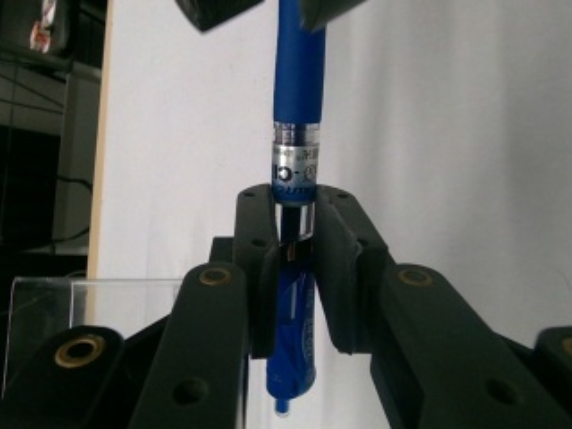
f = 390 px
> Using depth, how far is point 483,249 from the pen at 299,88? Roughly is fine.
3 in.
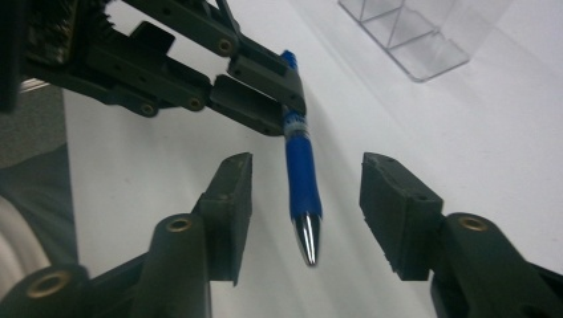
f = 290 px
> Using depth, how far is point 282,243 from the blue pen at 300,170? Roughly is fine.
4 in.
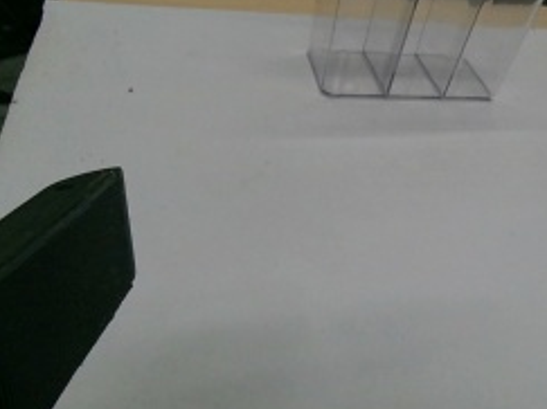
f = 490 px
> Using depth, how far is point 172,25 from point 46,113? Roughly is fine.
5 in.
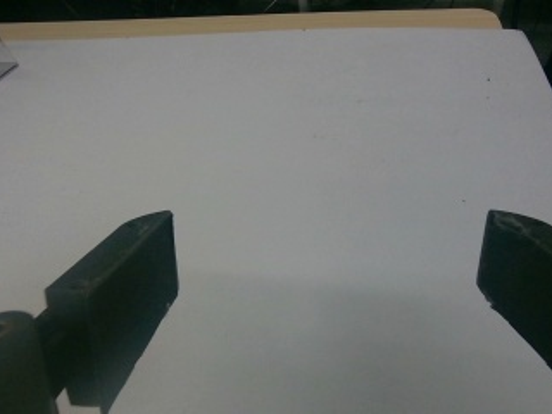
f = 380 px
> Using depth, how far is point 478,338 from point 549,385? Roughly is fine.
1 in.
